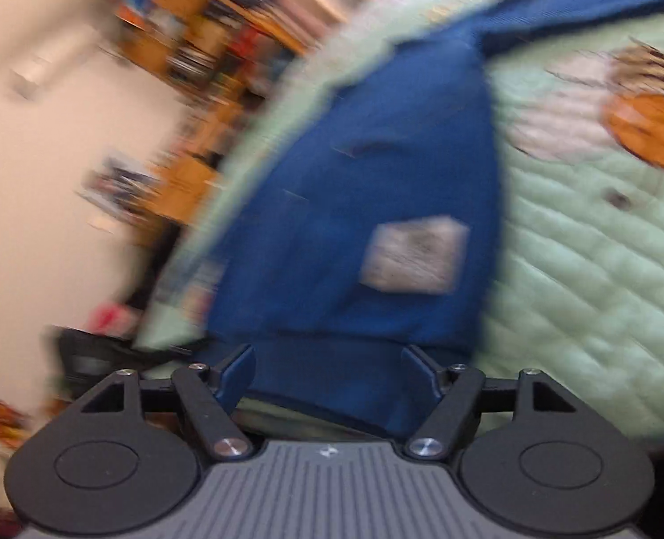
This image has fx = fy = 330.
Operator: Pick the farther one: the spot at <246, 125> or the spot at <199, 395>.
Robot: Between the spot at <246, 125> and the spot at <199, 395>, the more distant from the lens is the spot at <246, 125>.
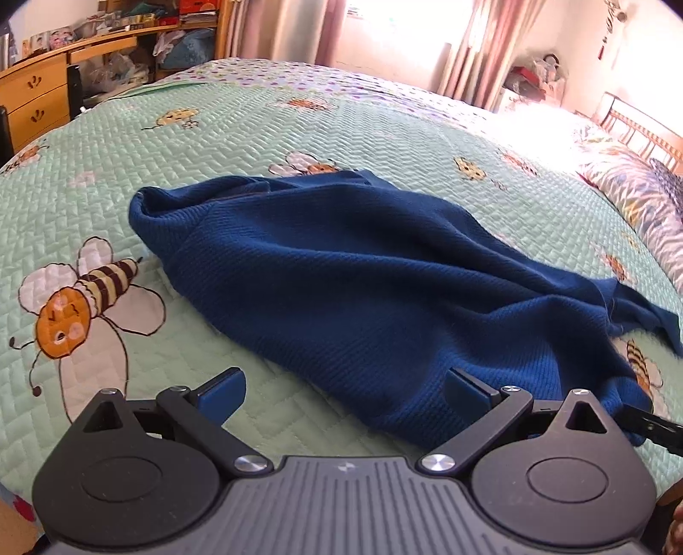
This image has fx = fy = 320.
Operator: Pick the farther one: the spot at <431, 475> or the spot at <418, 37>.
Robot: Between the spot at <431, 475> and the spot at <418, 37>, the more distant from the lens is the spot at <418, 37>.
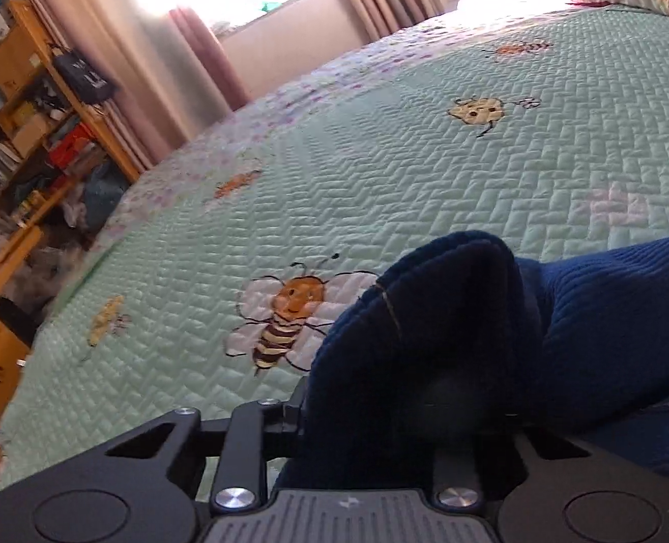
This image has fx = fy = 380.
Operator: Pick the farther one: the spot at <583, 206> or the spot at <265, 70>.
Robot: Between the spot at <583, 206> and the spot at <265, 70>, the more distant from the lens is the spot at <265, 70>.
